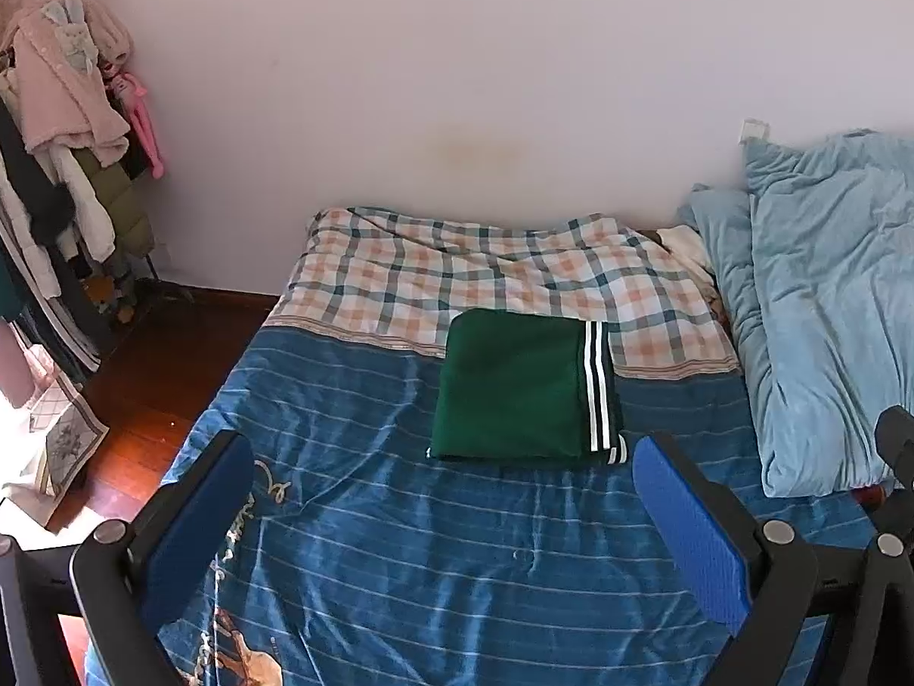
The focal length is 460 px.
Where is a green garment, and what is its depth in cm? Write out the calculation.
Position in the image: (517, 389)
Endpoints: (439, 382), (616, 394)
Size in the image = sqrt((616 - 439)^2 + (394 - 382)^2) = 177 px
Actual size ≈ 28.2 cm
Depth = focal length * actual size / size in the image = 460 * 28.2 / 177 = 73.3 cm
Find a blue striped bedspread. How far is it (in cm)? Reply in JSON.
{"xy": [474, 600], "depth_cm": 54.2}
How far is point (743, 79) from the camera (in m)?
0.865
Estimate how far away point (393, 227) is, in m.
1.264
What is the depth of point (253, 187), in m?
1.401
